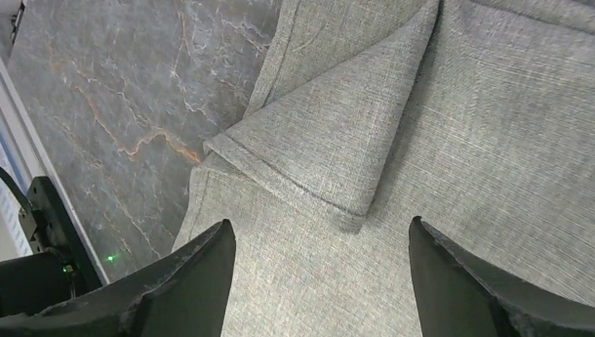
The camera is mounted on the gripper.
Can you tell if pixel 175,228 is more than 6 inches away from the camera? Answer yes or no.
Yes.
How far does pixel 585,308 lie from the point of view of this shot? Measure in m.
0.073 meters or so.
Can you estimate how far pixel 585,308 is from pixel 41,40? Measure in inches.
17.8 inches or so.
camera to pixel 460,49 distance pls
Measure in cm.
The camera is 17.1 centimeters from pixel 460,49.
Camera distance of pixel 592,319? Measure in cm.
About 6.1 centimeters.
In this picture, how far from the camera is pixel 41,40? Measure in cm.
Looks like 39.8 centimeters.
